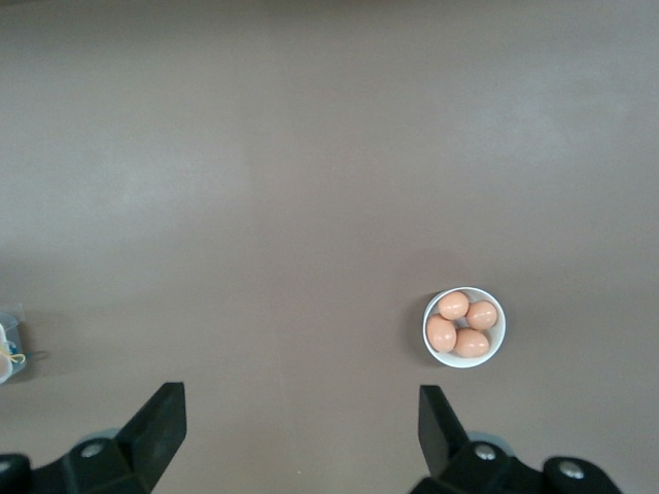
Query: how far in front of the tool tip is the orange-brown egg at <440, 329>, along the approach
Result: The orange-brown egg at <440, 329>: 15.3 inches.
Query: so is the orange-brown egg at <440, 329> left of the tool tip or what
Result: No
